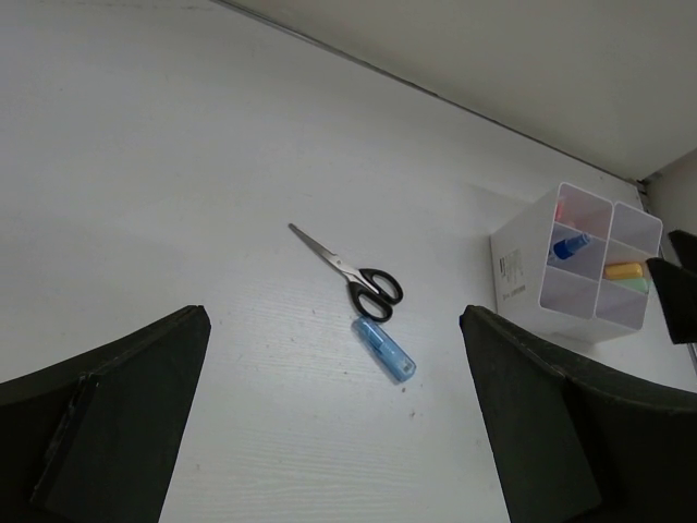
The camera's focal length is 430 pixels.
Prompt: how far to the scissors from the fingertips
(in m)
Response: 0.343

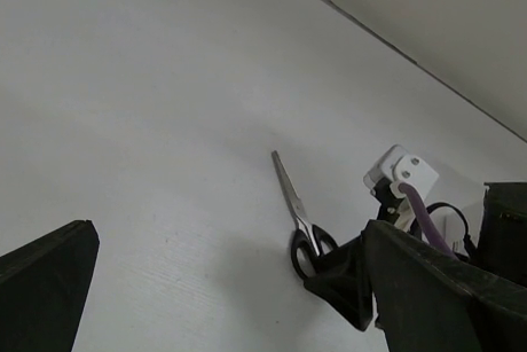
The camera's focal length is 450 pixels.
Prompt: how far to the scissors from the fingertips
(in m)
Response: 0.360

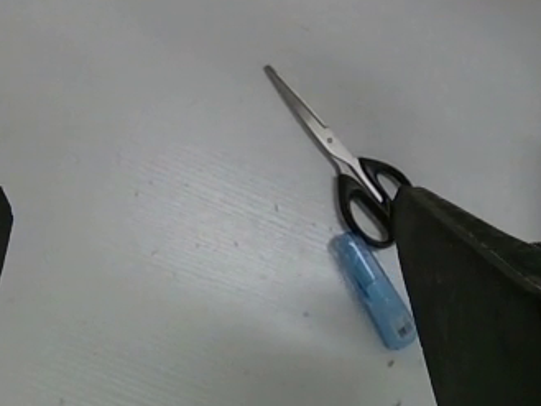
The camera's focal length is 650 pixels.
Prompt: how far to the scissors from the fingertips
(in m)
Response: 0.336

